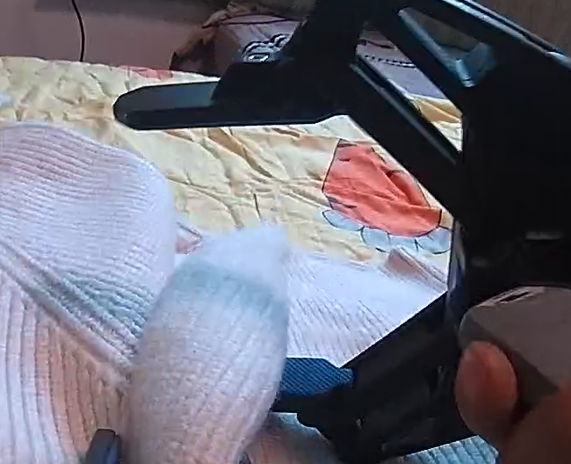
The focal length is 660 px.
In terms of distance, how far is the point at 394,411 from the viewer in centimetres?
20.6

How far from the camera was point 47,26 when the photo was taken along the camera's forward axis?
1.370 metres

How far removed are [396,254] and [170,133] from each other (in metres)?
0.232

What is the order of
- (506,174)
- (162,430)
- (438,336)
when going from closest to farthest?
1. (162,430)
2. (506,174)
3. (438,336)

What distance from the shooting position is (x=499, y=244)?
0.167 meters

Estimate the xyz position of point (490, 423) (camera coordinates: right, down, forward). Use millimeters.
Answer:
(50, 43, 147)

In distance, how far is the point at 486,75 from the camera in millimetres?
150

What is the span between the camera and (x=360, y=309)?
13.01 inches

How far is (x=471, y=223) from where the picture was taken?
0.556ft

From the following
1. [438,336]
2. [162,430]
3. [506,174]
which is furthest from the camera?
[438,336]

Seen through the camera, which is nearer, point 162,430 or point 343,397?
point 162,430

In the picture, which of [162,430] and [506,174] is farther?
[506,174]

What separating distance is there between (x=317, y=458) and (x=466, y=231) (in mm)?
99

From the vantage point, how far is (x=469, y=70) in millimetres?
156

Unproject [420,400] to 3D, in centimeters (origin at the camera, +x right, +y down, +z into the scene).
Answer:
(4.4, 5.2, 20.2)

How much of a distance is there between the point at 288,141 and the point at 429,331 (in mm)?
418

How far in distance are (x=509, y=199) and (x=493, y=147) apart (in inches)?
0.57

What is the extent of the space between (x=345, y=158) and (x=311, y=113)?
429mm

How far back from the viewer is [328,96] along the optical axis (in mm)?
157

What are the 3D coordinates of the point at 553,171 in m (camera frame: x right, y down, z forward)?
(0.068, -0.016, 0.157)

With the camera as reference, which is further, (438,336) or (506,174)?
(438,336)

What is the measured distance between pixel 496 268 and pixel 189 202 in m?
0.297

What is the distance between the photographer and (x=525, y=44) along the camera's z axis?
14.5 cm
